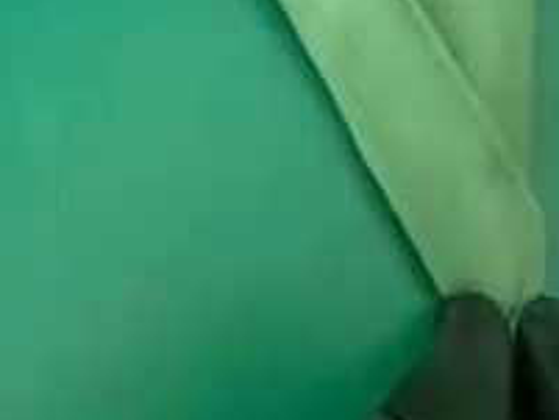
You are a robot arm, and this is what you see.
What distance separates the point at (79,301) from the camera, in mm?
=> 110 mm
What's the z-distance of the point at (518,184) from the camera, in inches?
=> 4.5 in
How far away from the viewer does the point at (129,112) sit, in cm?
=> 11.5 cm
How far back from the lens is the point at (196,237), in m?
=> 0.112 m
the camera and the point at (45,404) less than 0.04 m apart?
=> No
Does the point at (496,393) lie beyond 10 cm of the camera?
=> No
